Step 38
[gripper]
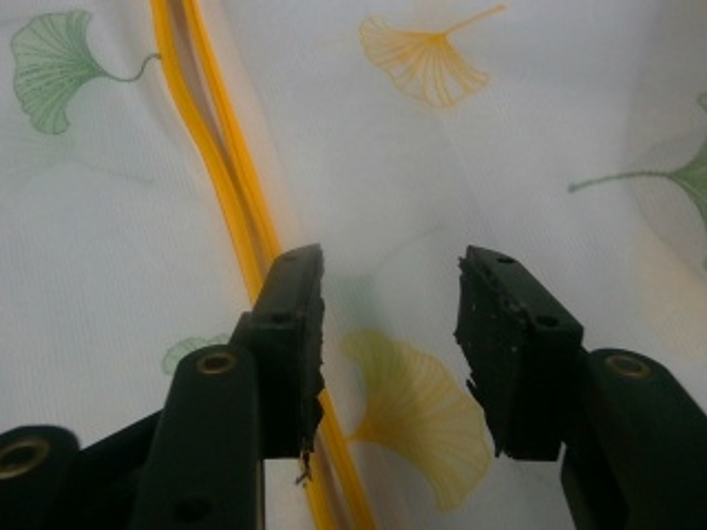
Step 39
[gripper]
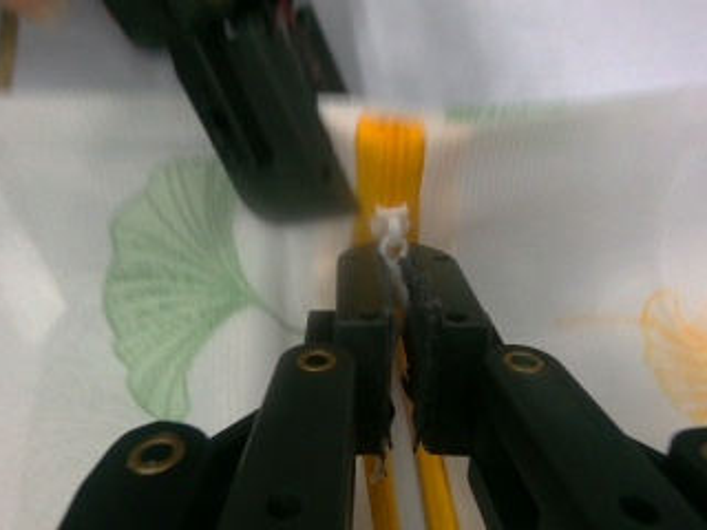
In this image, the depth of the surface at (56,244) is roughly 0.128 m.
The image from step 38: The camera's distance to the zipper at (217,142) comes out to 0.166 m.
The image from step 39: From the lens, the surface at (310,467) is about 0.054 m away.
